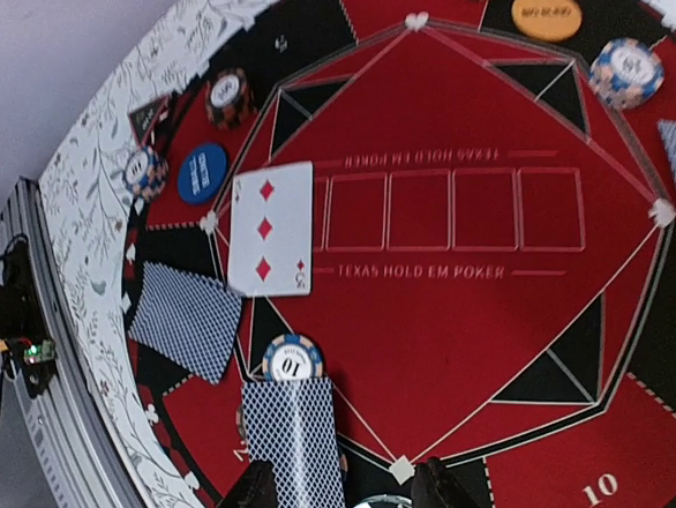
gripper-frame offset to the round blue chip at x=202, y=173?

It's 4.0 inches to the left, 1.5 inches up and 8.6 inches forward in the gripper's frame.

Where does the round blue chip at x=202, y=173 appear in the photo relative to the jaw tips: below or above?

The round blue chip at x=202, y=173 appears above the jaw tips in the photo.

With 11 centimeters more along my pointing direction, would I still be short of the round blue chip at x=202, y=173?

yes

